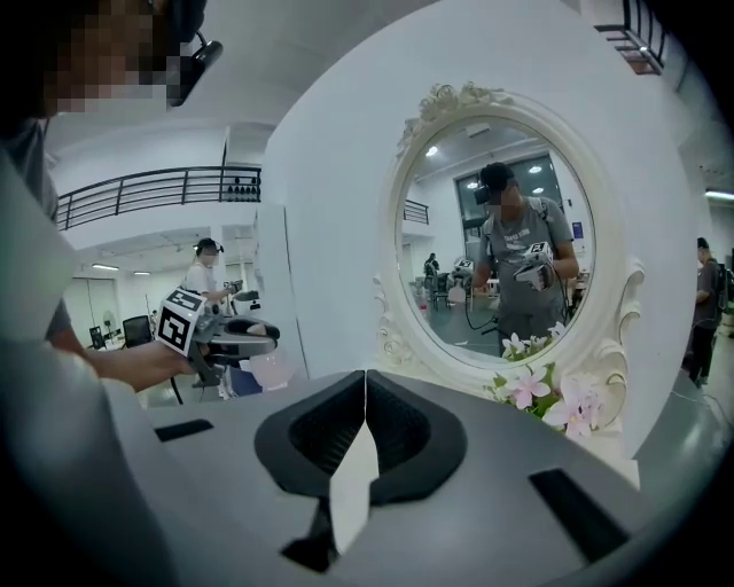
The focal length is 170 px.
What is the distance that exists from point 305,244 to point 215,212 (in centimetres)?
300.5

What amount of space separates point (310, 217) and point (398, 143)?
0.718m

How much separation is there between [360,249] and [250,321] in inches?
17.12

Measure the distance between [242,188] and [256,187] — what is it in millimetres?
300

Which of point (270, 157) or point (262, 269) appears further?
point (270, 157)

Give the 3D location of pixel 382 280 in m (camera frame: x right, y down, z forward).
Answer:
(0.043, -0.029, 0.521)

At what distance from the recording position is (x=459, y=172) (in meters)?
0.315

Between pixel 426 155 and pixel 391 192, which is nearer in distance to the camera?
pixel 426 155

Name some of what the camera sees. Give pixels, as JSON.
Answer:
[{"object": "container", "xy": [270, 369]}]

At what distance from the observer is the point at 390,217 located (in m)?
0.469

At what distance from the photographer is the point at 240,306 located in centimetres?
227.0

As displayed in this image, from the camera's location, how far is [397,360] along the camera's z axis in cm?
52.9

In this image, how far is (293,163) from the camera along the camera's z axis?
3.731 ft

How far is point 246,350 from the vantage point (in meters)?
0.221

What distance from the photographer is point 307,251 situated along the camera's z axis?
3.457 ft

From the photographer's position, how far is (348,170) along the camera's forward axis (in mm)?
597

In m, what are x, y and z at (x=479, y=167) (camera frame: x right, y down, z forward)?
(0.230, -0.252, 0.278)

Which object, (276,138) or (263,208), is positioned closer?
(263,208)
